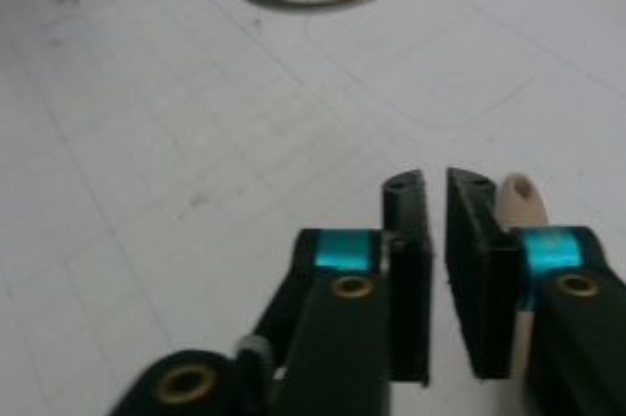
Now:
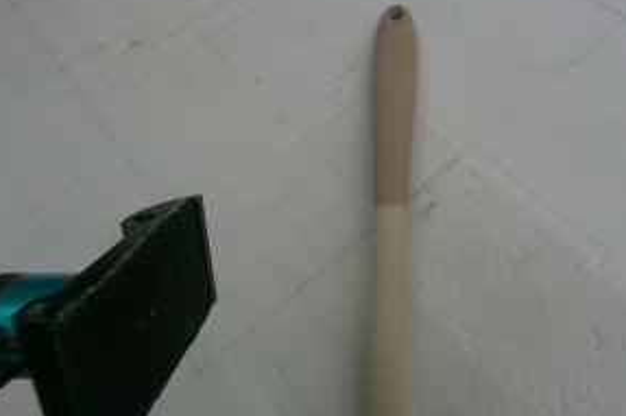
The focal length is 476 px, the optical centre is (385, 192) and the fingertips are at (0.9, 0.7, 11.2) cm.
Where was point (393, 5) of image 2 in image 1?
[515, 174]
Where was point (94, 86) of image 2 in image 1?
[147, 260]
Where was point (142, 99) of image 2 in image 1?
[206, 282]
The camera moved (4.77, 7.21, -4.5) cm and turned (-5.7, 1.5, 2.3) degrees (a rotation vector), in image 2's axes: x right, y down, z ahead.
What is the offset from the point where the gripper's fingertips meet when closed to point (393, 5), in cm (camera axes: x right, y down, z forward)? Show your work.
In image 1: (515, 174)
Lens distortion: small
With the camera's turn undone = (515, 174) rotated by (5.7, -1.5, -2.3) degrees = (501, 122)
Disparity in y = 122 - 5 = 117 px
Pixels from centre = 122 - 192 = -70 px
Depth = (focal length * move down - pixels from centre * move ahead) / disparity = (476 * 7.21 - (-70) * (-4.5)) / 117 = (3431.96 - 315) / 117 = 3116.96 / 117 = 26.6 cm
Right of the camera = (x - centre x) * depth / focal length = (393 - 385) * 26.6 / 476 = 0.4 cm
Down from the camera = (y - centre y) * depth / focal length = (5 - 192) * 26.6 / 476 = -10.4 cm
From the fingertips = (right, down, depth) - fingertips = (0.4, -10.4, 26.6) - (0.9, 0.7, 11.2) = (-0.5, -11.1, 15.4) cm
If I closed now, would that point be between the fingertips? no
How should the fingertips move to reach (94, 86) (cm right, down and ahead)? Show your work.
In image 1: (147, 260)
Lens distortion: small
With the camera's turn undone = (147, 260) rotated by (5.7, -1.5, -2.3) degrees = (136, 223)
Disparity in y = 223 - 86 = 137 px
Pixels from centre = 223 - 192 = 31 px
Depth = (focal length * move down - pixels from centre * move ahead) / disparity = (476 * 7.21 - 31 * (-4.5)) / 137 = (3431.96 - (-139.5)) / 137 = 3571.46 / 137 = 26.1 cm
Right of the camera ≈ -16.1 cm
Down from the camera ≈ -5.9 cm
From the fingertips = (right, down, depth) - fingertips = (-16.1, -5.9, 26.1) - (0.9, 0.7, 11.2) = (-17.0, -6.6, 14.9) cm
If I closed now, would that point be between the fingertips? no
